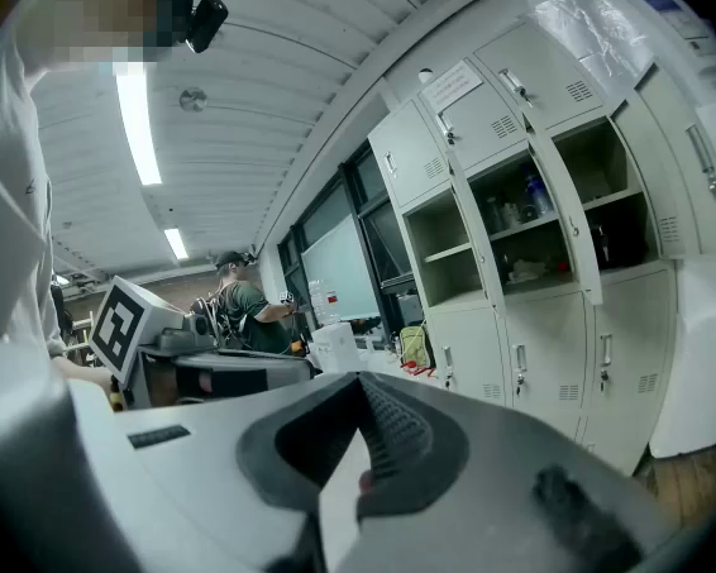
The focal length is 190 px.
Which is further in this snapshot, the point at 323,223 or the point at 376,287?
the point at 323,223

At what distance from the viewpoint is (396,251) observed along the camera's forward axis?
1920 millimetres

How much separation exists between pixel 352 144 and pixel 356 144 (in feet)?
0.144

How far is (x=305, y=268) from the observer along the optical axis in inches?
130.94

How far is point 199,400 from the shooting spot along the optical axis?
10.3 centimetres

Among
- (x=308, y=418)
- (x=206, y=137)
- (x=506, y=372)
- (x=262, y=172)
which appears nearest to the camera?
(x=308, y=418)

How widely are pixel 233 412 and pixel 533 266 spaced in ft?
3.340

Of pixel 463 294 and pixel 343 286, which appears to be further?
pixel 343 286

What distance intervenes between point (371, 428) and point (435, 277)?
88.0 centimetres

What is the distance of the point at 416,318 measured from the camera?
2003mm

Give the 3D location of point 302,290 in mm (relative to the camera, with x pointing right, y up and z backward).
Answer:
(-1021, -74, -3470)

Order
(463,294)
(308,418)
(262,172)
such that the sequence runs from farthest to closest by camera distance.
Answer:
(262,172) → (463,294) → (308,418)

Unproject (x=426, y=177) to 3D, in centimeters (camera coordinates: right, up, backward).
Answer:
(27.4, 42.8, -66.7)

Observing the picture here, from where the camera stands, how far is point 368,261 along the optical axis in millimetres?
2027

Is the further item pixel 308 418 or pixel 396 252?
pixel 396 252

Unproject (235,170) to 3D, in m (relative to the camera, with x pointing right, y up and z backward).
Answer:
(-1.565, 1.479, -1.956)

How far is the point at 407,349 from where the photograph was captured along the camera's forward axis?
1.486m

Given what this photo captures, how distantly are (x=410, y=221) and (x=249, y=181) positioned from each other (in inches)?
100.97

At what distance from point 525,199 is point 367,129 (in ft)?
5.550

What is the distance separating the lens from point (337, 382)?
0.314 feet

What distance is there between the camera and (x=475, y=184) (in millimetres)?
596

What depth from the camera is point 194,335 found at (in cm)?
15.0

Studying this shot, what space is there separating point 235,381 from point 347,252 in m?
2.333
